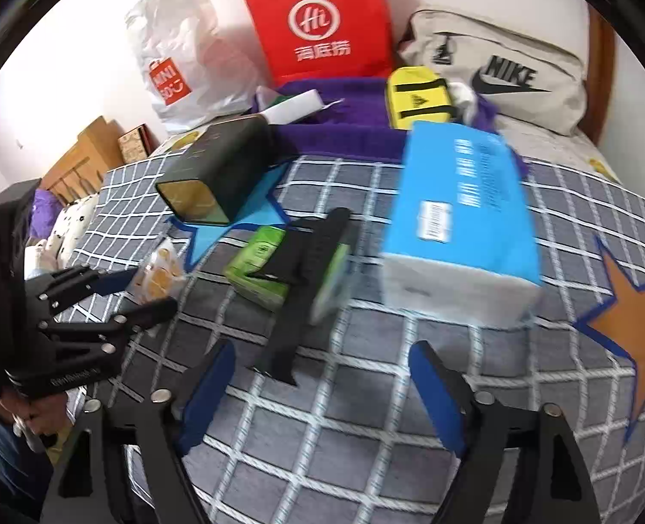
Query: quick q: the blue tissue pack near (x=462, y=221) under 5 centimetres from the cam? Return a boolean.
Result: False
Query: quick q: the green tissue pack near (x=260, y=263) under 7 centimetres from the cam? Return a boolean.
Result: False
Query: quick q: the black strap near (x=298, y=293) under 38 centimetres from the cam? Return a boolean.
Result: True
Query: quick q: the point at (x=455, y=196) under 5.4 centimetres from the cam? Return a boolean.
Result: False
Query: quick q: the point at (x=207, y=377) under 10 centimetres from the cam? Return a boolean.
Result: True
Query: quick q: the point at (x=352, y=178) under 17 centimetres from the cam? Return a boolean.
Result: False
